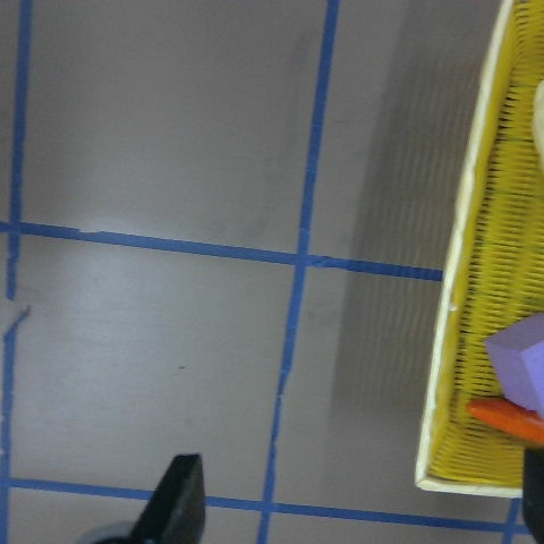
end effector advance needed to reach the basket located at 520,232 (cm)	30.2
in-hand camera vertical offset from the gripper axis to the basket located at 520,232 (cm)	6.2 up
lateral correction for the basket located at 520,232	right
